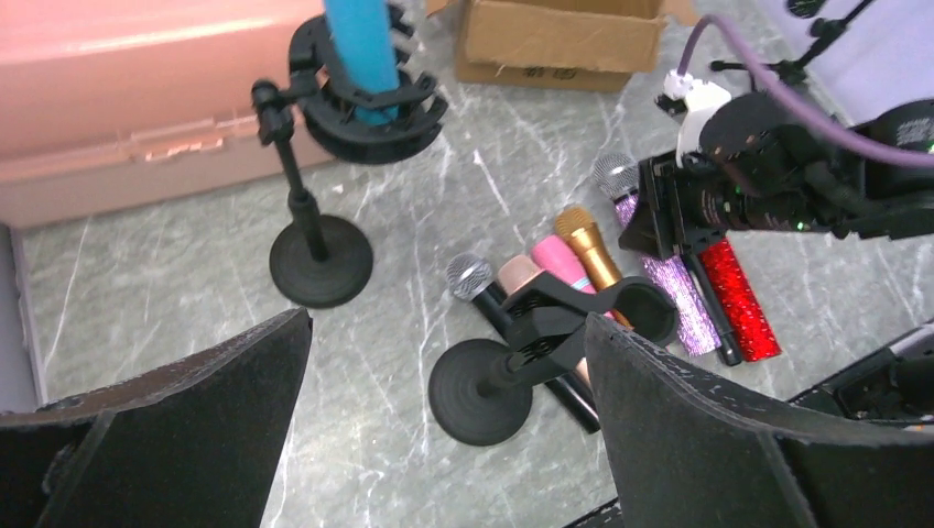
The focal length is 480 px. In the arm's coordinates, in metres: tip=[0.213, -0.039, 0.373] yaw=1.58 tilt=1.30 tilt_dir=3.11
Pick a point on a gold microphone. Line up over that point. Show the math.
Gold microphone: at (575, 226)
Going straight down, the gripper lands at: (409, 426)
Error right in the image ≈ 0.176 m
Error up in the image ≈ 0.217 m
Image right, in the arm's axes = (cos(yaw), sin(yaw)) = (cos(1.58), sin(1.58)) = (-0.009, 1.000)
Image up, in the arm's axes = (-sin(yaw), cos(yaw)) = (-1.000, -0.009)
Move = error right × image right + error up × image up = 0.176 × (-0.009, 1.000) + 0.217 × (-1.000, -0.009) = (-0.219, 0.174) m
New position = tip + move = (0.213, -0.039) + (-0.219, 0.174) = (-0.006, 0.135) m
Distance to move = √((-0.219)² + 0.174²) = 0.280 m
Lined up already (within 0.02 m)? 0.280 ≥ 0.02, so no
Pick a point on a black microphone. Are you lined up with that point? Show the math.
Black microphone: at (471, 277)
Going straight down, the gripper lands at: (409, 426)
Error right in the image ≈ 0.056 m
Error up in the image ≈ 0.145 m
Image right, in the arm's axes = (cos(yaw), sin(yaw)) = (cos(1.58), sin(1.58)) = (-0.009, 1.000)
Image up, in the arm's axes = (-sin(yaw), cos(yaw)) = (-1.000, -0.009)
Move = error right × image right + error up × image up = 0.056 × (-0.009, 1.000) + 0.145 × (-1.000, -0.009) = (-0.146, 0.055) m
New position = tip + move = (0.213, -0.039) + (-0.146, 0.055) = (0.067, 0.016) m
Distance to move = √((-0.146)² + 0.055²) = 0.156 m
Lined up (within 0.02 m)? 0.156 ≥ 0.02, so no
